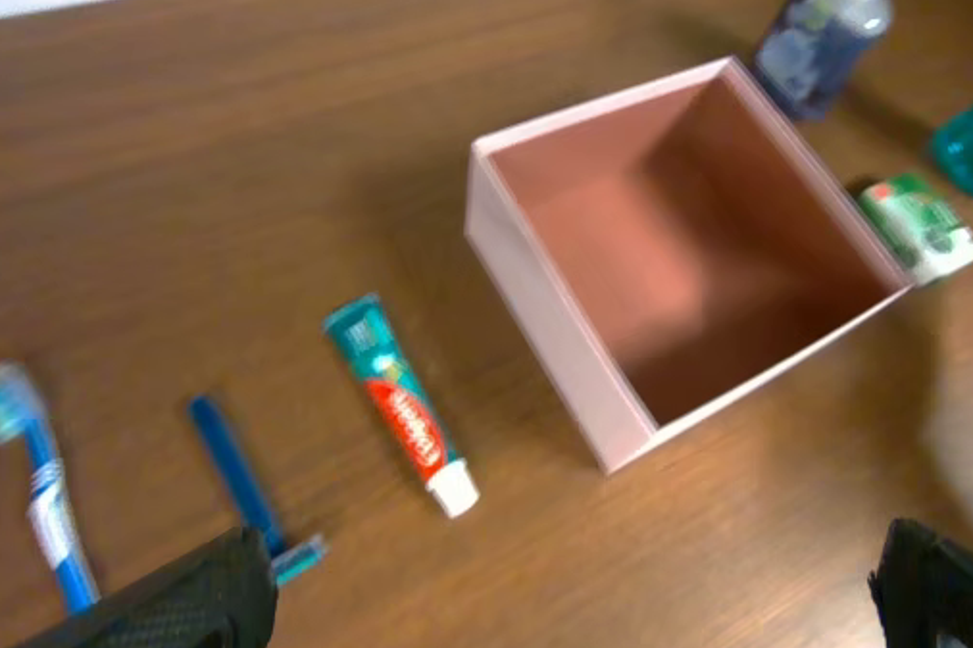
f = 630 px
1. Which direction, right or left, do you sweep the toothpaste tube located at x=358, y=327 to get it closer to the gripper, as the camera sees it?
right
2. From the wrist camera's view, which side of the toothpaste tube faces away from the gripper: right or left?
left
